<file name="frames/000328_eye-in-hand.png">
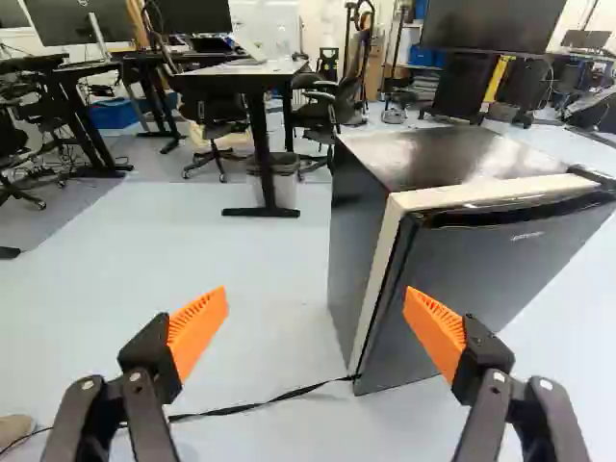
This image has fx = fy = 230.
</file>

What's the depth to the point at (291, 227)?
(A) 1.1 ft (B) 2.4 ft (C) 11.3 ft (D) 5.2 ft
D
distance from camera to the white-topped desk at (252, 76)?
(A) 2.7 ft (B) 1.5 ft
A
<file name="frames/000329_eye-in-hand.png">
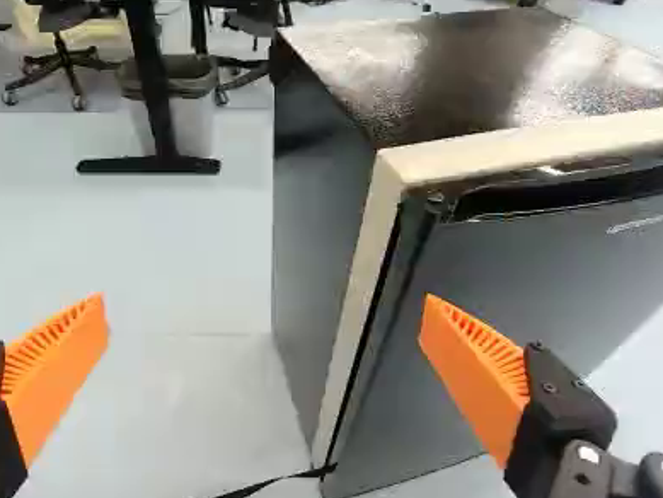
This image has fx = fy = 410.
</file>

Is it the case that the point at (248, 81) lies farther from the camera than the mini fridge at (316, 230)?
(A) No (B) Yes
B
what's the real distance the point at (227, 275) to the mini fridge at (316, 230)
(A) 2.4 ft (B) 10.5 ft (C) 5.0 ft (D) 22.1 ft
A
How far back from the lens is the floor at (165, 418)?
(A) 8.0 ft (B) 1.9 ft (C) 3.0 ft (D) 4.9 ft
C
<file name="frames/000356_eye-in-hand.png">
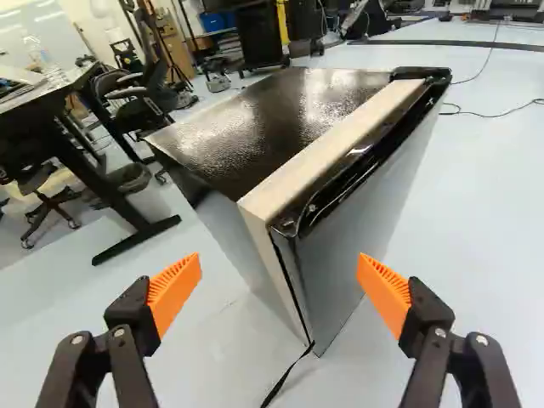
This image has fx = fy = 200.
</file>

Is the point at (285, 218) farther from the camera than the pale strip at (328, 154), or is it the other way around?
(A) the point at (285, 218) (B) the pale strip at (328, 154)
B
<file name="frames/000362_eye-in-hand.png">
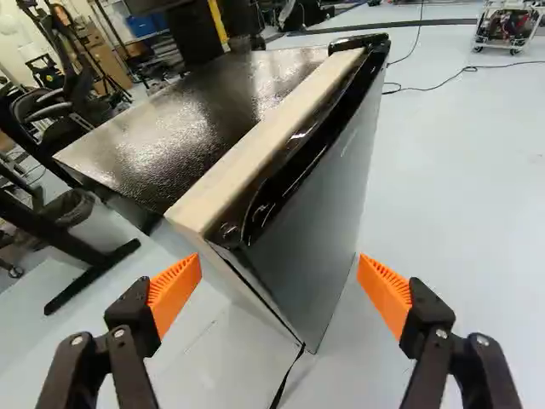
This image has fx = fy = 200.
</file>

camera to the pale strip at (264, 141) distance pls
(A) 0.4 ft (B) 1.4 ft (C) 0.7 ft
C
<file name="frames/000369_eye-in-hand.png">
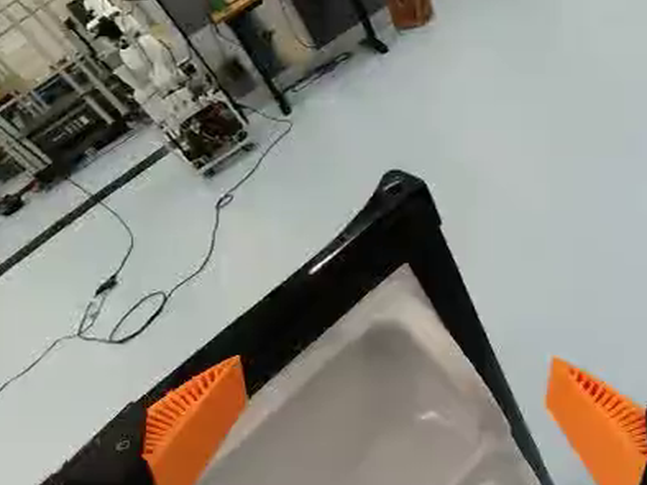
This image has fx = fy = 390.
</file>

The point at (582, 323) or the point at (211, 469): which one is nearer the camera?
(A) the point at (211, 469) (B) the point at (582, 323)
A
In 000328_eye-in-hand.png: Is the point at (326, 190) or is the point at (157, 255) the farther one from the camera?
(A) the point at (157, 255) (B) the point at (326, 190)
B
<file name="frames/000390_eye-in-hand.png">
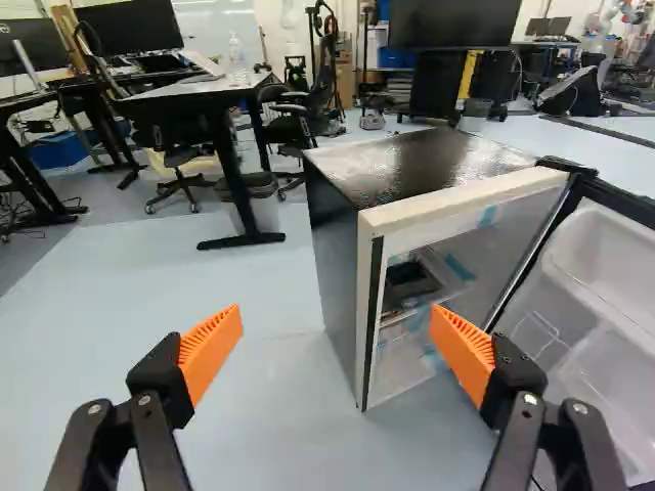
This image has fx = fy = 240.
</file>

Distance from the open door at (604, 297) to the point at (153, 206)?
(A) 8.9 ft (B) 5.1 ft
A
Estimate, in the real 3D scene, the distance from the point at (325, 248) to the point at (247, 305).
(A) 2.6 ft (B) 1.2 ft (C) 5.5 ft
A
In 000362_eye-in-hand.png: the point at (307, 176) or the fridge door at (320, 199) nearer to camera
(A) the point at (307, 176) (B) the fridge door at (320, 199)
A
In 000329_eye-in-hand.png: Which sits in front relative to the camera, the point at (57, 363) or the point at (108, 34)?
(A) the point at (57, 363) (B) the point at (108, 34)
A
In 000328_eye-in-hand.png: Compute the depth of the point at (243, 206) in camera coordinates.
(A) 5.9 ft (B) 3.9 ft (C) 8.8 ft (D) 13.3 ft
A
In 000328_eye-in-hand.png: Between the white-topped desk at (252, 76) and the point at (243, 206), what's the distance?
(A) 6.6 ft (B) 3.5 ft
B
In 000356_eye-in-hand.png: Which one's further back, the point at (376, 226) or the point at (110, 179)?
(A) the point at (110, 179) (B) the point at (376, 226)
A
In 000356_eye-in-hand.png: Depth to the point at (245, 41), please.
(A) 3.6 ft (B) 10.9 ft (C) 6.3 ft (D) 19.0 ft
B
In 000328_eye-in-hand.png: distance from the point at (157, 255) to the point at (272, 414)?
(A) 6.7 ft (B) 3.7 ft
B
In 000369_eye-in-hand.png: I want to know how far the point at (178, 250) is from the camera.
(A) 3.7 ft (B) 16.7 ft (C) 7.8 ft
C
